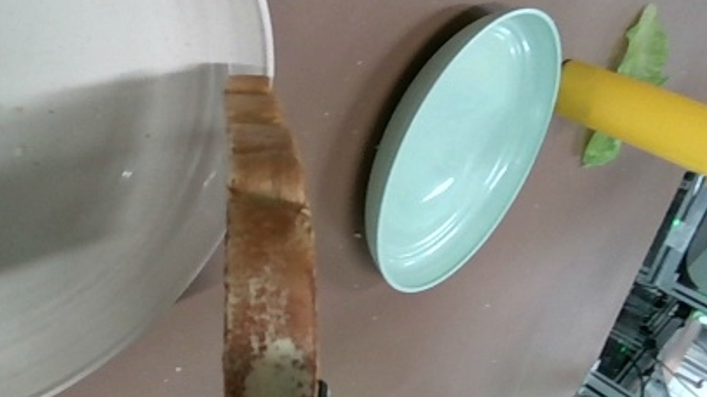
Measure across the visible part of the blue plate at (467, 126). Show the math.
Actual size ≈ 19.6 cm
Edge pixels: (390, 285), (528, 9)
Size in the image = sqrt((528 - 390)^2 + (285 - 9)^2) = 309 px
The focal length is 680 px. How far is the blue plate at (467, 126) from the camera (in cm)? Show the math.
Depth = focal length * actual size / size in the image = 680 * 19.6 / 309 = 43.1 cm
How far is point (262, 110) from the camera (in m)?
0.190
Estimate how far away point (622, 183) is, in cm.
93.3
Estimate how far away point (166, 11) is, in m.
0.239
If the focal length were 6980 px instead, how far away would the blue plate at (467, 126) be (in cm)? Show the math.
Depth = focal length * actual size / size in the image = 6980 * 19.6 / 309 = 442.7 cm
